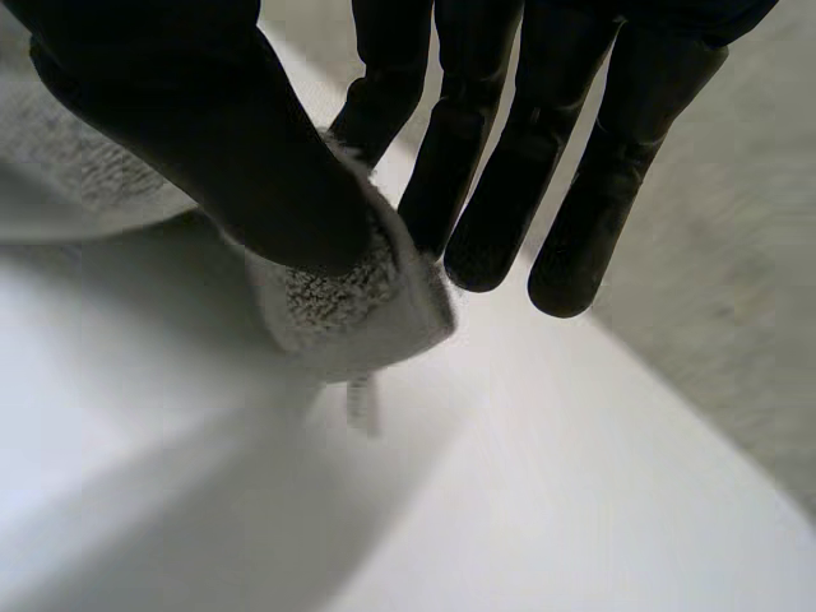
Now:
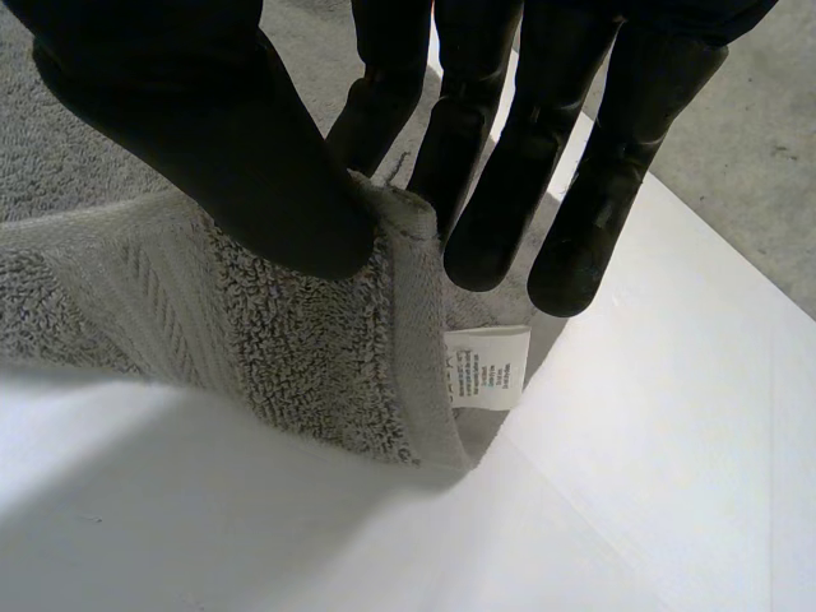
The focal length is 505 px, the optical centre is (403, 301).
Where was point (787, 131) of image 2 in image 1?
[729, 296]
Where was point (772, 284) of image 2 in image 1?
[731, 445]
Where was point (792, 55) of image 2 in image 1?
[725, 228]
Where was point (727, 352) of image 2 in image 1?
[701, 557]
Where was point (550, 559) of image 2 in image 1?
out of view
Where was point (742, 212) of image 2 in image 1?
[695, 369]
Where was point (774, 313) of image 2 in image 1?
[738, 483]
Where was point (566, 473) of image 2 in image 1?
out of view
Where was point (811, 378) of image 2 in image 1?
[789, 569]
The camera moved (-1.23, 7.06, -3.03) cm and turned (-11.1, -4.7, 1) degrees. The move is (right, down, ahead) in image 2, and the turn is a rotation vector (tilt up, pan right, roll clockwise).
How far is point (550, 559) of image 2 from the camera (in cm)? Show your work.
Match in image 1: out of view, so can't triangulate
Depth ≈ 20.0 cm
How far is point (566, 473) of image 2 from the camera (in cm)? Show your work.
Match in image 1: out of view, so can't triangulate
Depth ≈ 23.1 cm
